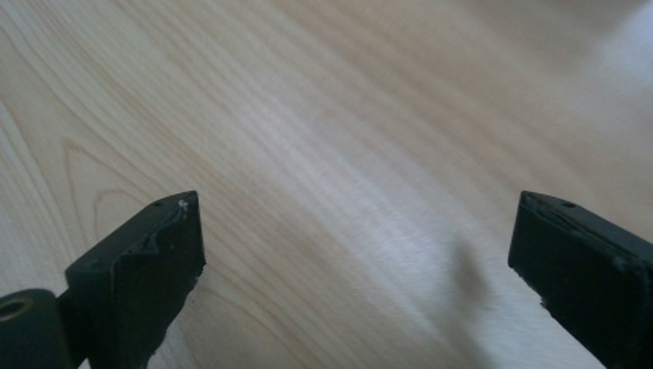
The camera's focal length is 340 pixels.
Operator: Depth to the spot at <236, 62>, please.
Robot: around 15.3cm
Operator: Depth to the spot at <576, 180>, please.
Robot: around 12.6cm
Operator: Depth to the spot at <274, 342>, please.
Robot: around 11.0cm
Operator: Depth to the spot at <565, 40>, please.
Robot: around 15.1cm
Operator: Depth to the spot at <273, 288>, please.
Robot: around 11.6cm
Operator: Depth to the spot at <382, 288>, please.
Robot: around 11.5cm
